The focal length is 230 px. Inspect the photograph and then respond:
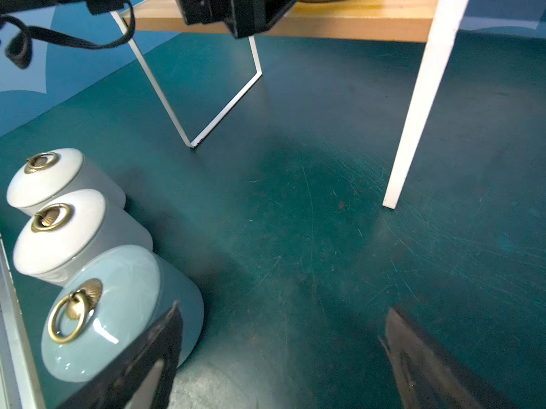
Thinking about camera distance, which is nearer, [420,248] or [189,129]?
[420,248]

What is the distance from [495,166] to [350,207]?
0.167 m

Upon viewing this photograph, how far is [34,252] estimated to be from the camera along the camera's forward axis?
0.186 m

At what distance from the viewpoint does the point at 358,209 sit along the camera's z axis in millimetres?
250

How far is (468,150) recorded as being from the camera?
26.5 centimetres

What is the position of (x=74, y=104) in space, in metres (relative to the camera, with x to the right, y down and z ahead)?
(-0.452, -0.214, 0.525)

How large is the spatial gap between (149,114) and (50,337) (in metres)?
0.400

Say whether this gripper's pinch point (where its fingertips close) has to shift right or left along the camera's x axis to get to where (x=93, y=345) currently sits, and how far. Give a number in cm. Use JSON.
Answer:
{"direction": "left", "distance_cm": 10.5}

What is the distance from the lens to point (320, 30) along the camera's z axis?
0.142 m

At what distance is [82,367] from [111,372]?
10.2 cm

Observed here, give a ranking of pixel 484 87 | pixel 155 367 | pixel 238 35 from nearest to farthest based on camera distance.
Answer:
pixel 155 367 < pixel 238 35 < pixel 484 87

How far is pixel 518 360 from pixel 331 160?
0.745ft

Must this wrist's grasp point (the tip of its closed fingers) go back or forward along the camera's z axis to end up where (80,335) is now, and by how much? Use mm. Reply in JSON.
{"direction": "forward", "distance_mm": 41}

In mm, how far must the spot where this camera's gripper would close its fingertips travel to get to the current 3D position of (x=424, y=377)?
51

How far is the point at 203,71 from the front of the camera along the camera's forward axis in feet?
1.656

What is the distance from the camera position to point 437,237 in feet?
0.718

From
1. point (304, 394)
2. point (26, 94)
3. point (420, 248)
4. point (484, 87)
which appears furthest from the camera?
point (26, 94)

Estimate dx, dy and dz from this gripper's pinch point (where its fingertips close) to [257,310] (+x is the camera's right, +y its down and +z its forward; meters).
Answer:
(-0.017, 0.044, 0.116)

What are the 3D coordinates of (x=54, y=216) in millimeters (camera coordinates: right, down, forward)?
(-179, 9, 194)

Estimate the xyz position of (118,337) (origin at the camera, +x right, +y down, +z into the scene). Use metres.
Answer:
(-0.089, 0.072, 0.139)

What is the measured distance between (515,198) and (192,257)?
338mm

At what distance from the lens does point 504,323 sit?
176mm

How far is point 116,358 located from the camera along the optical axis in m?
0.071

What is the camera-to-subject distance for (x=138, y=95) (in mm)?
495

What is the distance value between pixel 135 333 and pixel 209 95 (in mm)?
403

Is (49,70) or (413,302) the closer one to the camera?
(413,302)

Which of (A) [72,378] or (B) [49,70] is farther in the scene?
(B) [49,70]
